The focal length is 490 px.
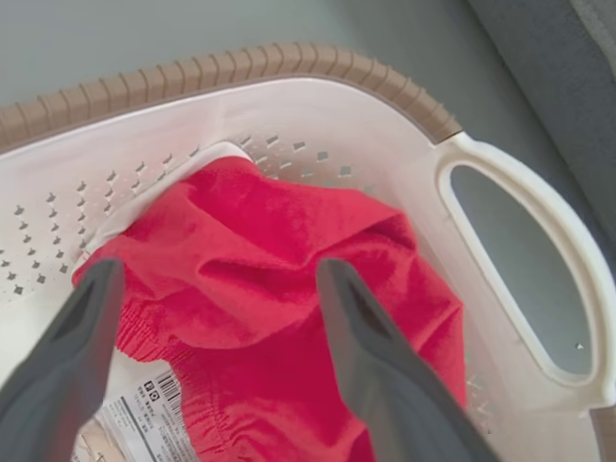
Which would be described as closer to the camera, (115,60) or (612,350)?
(612,350)

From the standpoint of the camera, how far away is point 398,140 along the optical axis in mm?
206

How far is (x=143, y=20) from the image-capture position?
329 millimetres

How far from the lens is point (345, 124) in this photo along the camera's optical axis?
209mm

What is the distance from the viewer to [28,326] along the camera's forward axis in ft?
0.805

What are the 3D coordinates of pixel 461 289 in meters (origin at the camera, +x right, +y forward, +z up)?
(0.061, 0.210, -0.023)

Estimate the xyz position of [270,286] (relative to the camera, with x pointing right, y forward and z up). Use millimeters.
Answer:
(-14, 183, -20)

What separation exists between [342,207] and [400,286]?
0.123 ft

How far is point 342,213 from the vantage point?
0.193 meters

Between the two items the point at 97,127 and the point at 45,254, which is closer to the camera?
the point at 97,127

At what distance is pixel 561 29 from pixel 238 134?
23.8cm

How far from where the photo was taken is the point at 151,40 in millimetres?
328

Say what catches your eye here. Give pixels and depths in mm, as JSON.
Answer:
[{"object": "printed paper label", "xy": [131, 456], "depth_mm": 248}]

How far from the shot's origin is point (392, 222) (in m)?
0.201

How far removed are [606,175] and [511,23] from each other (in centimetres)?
12.0

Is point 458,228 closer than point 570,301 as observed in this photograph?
Yes

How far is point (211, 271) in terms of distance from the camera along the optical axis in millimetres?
180

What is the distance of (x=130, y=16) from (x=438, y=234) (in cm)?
25.9
